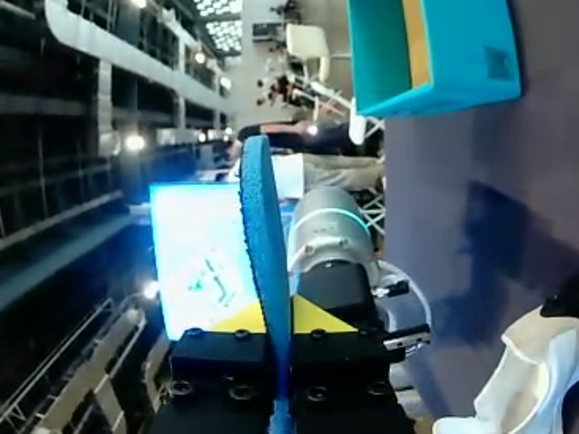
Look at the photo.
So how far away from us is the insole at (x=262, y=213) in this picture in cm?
9.0
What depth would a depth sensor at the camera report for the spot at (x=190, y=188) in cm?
181.2
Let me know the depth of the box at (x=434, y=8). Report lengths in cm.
29.9
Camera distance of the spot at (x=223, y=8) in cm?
621.6
